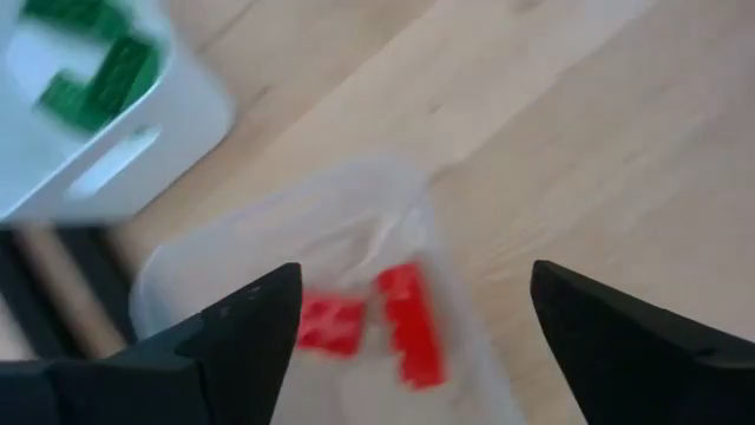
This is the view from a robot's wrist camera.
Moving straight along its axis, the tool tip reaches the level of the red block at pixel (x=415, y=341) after 3.5 in.
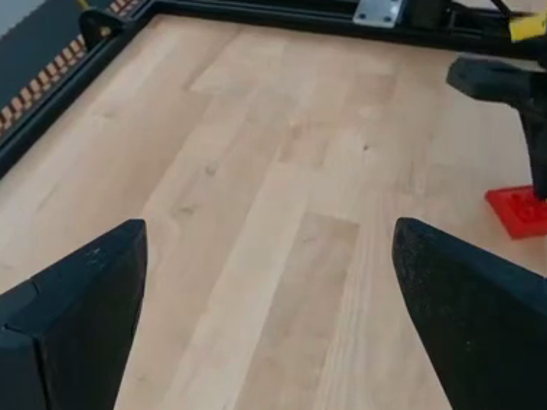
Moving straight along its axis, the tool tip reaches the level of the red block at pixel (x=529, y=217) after 9.1 in.
